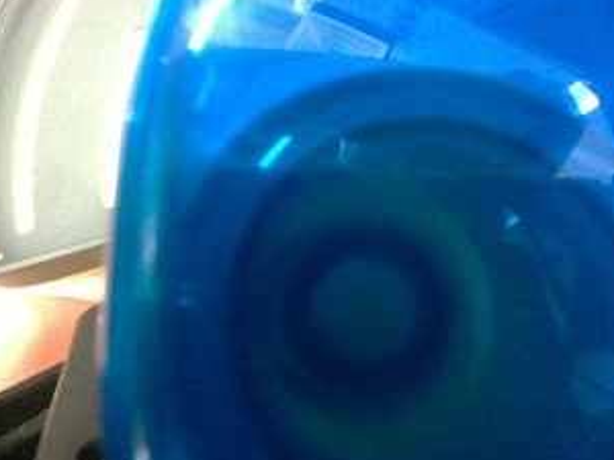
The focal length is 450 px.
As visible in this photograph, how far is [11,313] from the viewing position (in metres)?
0.180

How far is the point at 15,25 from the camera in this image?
7.78 inches

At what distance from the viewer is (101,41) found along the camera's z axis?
7.92 inches

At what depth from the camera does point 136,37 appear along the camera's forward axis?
0.203 meters

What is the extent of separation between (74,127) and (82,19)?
0.055 meters

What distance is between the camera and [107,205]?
18.9cm

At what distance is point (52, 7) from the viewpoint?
201 millimetres

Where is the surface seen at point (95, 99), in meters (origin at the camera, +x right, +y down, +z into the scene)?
(-0.098, -0.061, 0.197)

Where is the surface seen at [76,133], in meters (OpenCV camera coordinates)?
(-0.106, -0.044, 0.193)

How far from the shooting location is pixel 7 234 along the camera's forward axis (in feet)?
0.600

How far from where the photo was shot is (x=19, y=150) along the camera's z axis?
7.45 inches

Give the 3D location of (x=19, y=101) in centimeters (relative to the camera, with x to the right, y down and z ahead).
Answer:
(-13.4, -6.0, 19.3)

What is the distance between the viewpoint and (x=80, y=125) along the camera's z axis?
0.637ft

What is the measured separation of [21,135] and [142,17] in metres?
0.080

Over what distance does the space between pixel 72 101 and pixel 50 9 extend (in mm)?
49
